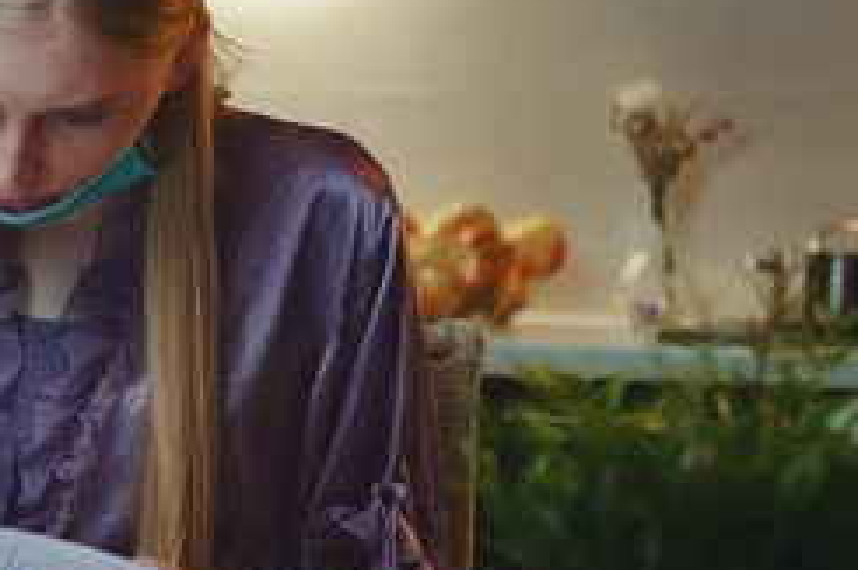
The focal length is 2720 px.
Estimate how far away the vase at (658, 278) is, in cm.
348.4
